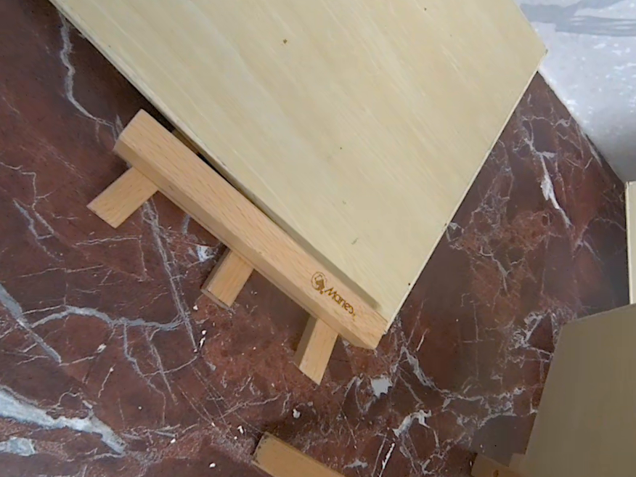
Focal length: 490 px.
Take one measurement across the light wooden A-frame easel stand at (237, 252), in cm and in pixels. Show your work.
Real size ≈ 6.2 cm
Opposite edges: (204, 293), (267, 216)
Size in pixels = √((267 - 204)² + (293 - 216)²) = 99 px
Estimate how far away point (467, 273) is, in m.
0.45
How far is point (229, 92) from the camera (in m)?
0.30
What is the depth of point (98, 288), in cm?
27.8
